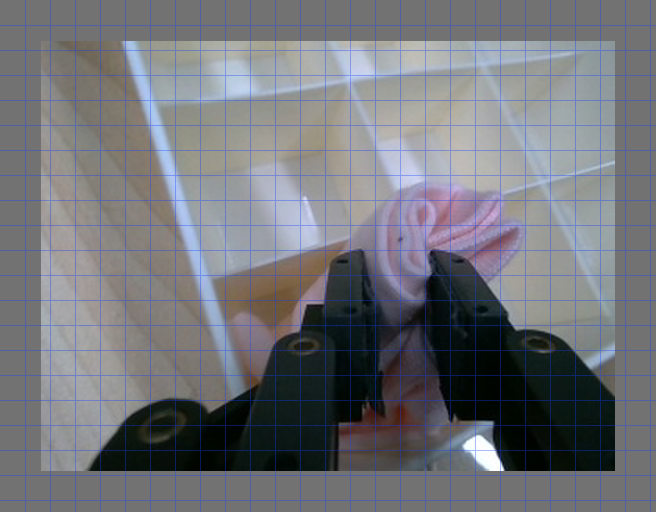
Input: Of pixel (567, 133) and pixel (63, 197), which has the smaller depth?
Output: pixel (63, 197)
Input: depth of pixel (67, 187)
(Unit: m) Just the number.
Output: 0.161
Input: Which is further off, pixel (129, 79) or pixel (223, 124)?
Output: pixel (129, 79)
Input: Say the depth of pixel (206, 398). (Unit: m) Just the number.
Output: 0.149
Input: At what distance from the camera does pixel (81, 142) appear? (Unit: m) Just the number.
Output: 0.167
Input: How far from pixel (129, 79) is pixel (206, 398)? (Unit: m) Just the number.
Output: 0.141
